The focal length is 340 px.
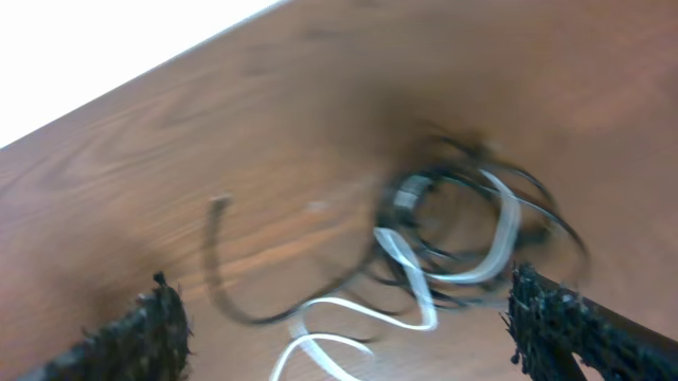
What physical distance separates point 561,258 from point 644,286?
63mm

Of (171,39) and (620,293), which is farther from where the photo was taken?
(171,39)

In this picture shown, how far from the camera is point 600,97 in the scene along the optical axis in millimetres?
338

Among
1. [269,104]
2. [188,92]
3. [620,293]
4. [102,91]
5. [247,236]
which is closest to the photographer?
[620,293]

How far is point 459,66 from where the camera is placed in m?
0.385

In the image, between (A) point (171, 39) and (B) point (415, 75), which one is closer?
(B) point (415, 75)

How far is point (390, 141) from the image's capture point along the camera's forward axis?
378 mm

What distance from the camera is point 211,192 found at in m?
0.416

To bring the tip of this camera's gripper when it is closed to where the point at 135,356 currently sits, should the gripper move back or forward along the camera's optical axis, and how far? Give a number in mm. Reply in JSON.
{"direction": "back", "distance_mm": 19}

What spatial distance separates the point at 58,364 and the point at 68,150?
0.557 m

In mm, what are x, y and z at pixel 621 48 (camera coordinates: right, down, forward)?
(291, -144, 347)

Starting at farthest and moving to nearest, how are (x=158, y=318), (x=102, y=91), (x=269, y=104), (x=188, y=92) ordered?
(x=102, y=91) > (x=188, y=92) > (x=269, y=104) > (x=158, y=318)

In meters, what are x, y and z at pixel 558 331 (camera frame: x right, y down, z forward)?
(0.045, 0.029, 0.069)

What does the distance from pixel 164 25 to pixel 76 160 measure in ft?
0.748

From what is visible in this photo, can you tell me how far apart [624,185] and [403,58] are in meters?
0.256

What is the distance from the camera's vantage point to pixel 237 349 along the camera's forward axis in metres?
0.354

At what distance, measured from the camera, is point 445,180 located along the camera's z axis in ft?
1.153

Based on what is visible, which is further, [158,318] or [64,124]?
[64,124]

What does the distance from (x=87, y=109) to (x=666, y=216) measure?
0.709 meters

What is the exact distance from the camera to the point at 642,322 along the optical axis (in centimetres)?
28.0

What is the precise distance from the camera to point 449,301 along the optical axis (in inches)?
12.56

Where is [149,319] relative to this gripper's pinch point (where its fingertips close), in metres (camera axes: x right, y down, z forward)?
(-0.044, -0.004, -0.014)

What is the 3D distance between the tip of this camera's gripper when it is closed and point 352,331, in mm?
259

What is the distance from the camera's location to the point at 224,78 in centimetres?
46.2

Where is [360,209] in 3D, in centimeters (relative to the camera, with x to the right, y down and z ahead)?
(2.6, 2.1, 36.5)

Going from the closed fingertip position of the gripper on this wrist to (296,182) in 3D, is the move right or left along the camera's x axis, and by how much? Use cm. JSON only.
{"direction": "left", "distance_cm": 4.5}
